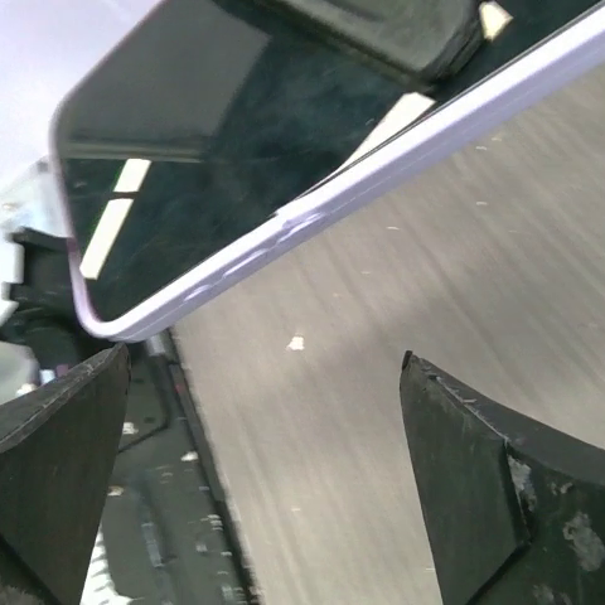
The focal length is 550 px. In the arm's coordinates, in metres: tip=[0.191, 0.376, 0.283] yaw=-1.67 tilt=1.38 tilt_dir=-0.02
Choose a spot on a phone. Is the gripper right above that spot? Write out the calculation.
Phone: at (241, 126)
Where the gripper would land: (261, 366)
Offset right in the image ≈ 0.016 m (measured parallel to the ground, though from here the point appears left of the landing spot)
Offset up in the image ≈ 0.032 m
Image right, in the arm's axes = (cos(yaw), sin(yaw)) = (cos(-1.67), sin(-1.67)) = (-0.099, -0.995)
Image up, in the arm's axes = (-sin(yaw), cos(yaw)) = (0.995, -0.099)
Move = offset right * image right + offset up * image up = 0.016 * (-0.099, -0.995) + 0.032 * (0.995, -0.099) = (0.030, -0.019) m
New position = tip + move = (0.191, 0.376) + (0.030, -0.019) = (0.221, 0.357) m
Distance to move = sqrt(0.030^2 + (-0.019)^2) = 0.036 m
Lined up (within 0.02 m)? 0.036 >= 0.02, so no
